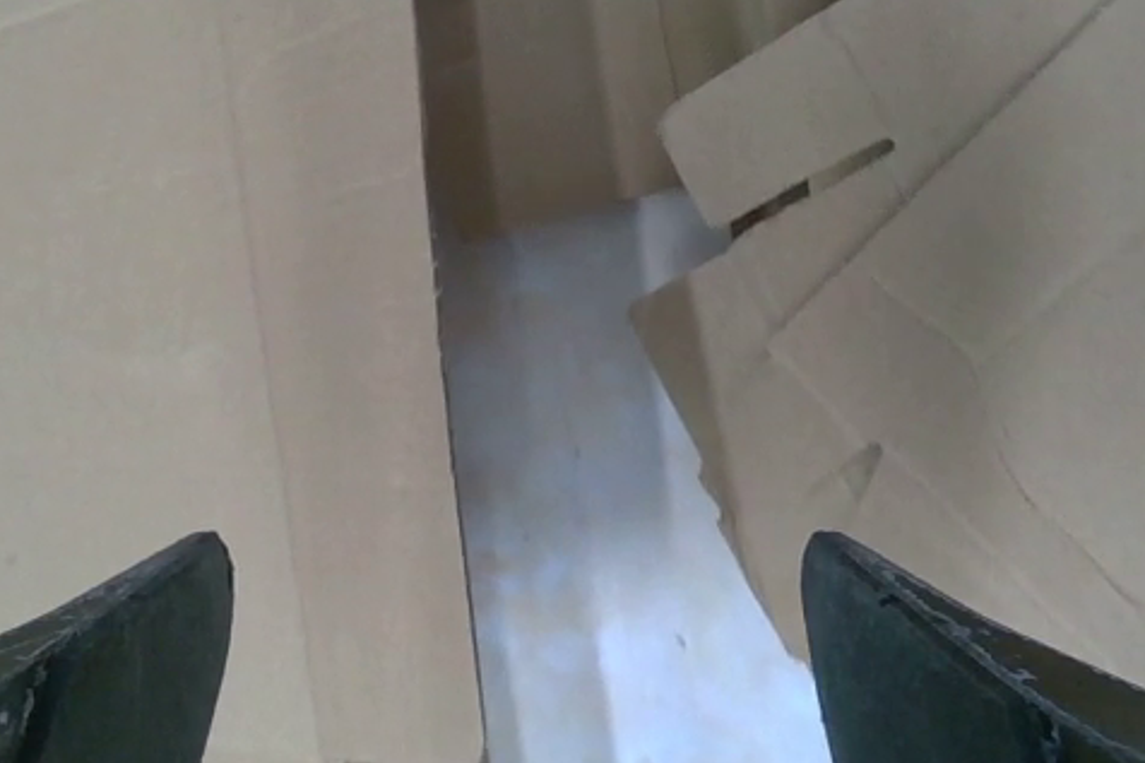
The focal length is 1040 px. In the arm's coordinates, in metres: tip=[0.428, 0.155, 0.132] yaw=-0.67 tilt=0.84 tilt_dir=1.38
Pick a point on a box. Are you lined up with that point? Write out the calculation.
Box: at (1, 268)
Going straight down, the gripper lands at: (706, 453)
Error right in the image ≈ -0.173 m
Error up in the image ≈ 0.038 m
Image right, in the arm's axes = (cos(yaw), sin(yaw)) = (cos(-0.67), sin(-0.67)) = (0.784, -0.621)
Image up, in the arm's axes = (-sin(yaw), cos(yaw)) = (0.621, 0.784)
Move = error right × image right + error up × image up = -0.173 × (0.784, -0.621) + 0.038 × (0.621, 0.784) = (-0.112, 0.137) m
Goal = tip + move = (0.428, 0.155) + (-0.112, 0.137) = (0.316, 0.292) m
Distance to move = √((-0.112)² + 0.137²) = 0.177 m
Lined up (within 0.02 m)? 0.177 ≥ 0.02, so no
